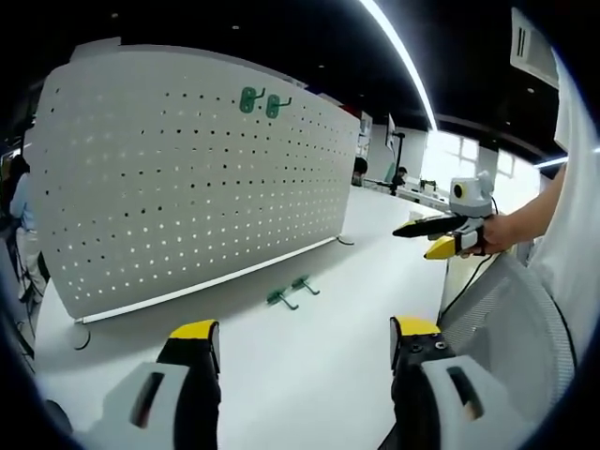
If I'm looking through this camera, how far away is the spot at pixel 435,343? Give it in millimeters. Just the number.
64
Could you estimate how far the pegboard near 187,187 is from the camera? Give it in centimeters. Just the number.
24.1
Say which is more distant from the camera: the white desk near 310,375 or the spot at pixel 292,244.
spot at pixel 292,244
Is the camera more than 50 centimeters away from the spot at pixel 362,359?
No.
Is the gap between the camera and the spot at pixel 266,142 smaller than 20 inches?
Yes.
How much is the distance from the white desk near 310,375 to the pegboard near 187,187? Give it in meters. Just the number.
0.295
